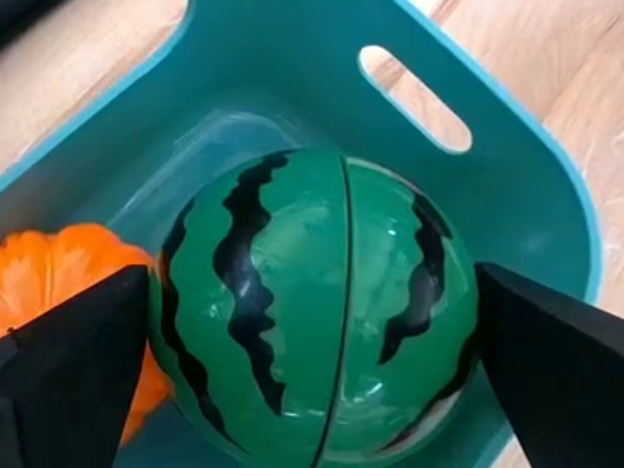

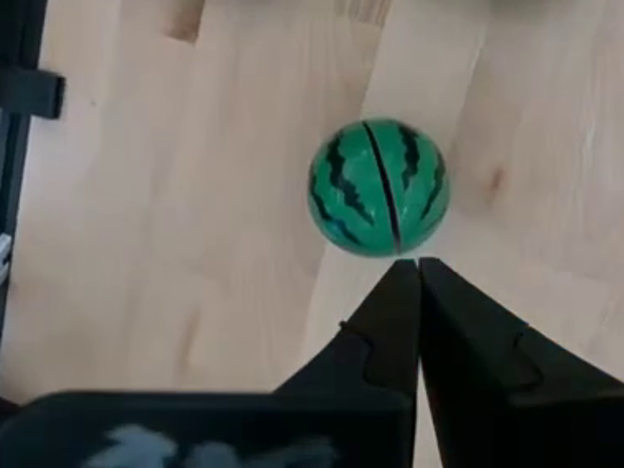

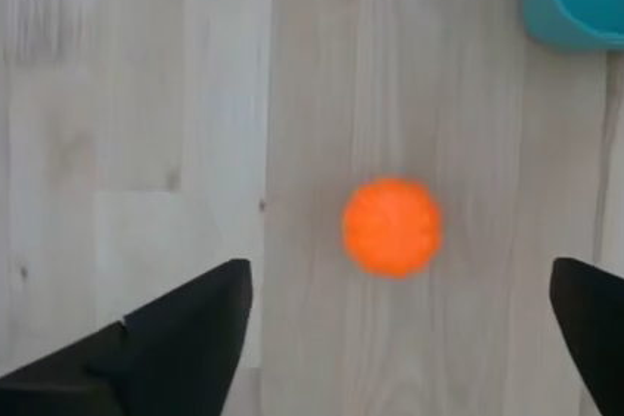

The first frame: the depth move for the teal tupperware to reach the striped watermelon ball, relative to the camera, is closer
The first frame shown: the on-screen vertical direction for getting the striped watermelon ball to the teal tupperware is up
